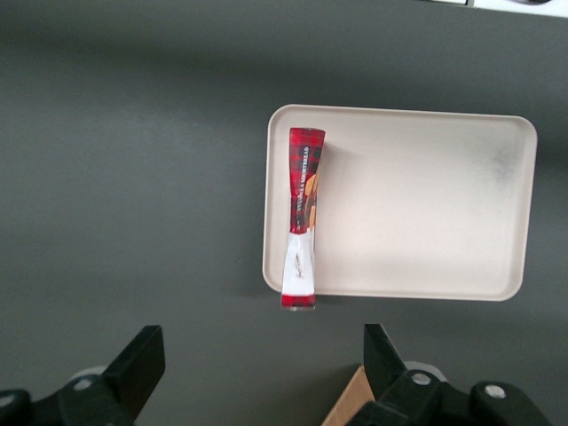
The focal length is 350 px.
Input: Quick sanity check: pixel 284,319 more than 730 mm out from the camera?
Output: No.
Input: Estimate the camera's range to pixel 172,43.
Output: 47.4 cm.
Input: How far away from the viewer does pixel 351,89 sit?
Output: 47.7 cm.
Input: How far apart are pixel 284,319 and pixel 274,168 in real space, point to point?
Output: 22.3 cm.
